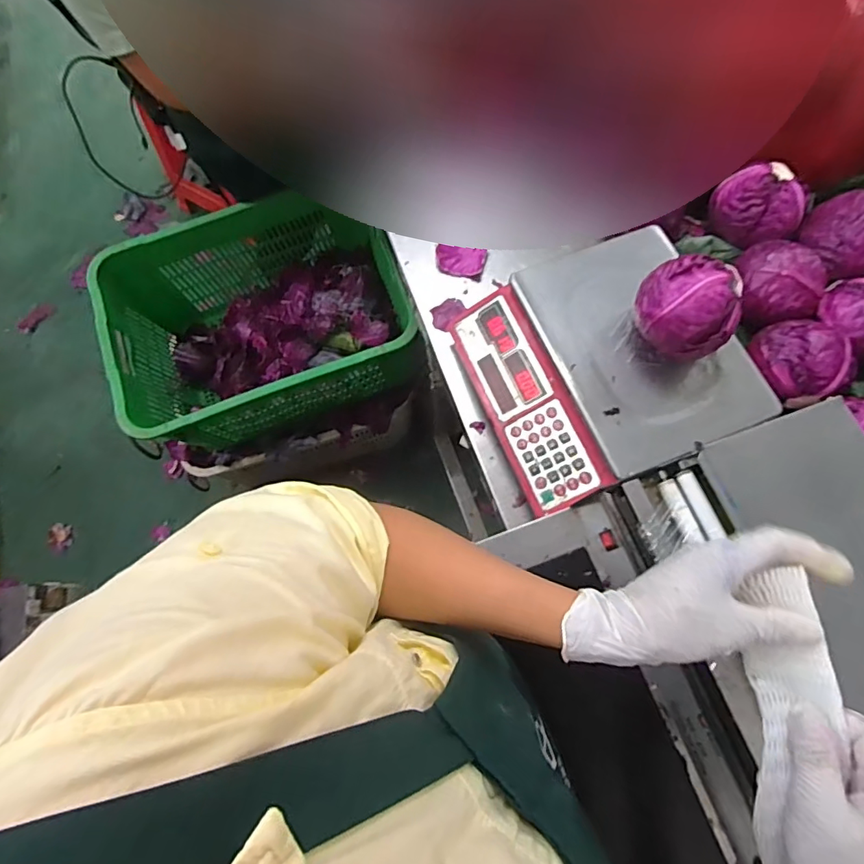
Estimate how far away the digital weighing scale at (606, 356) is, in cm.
65.5
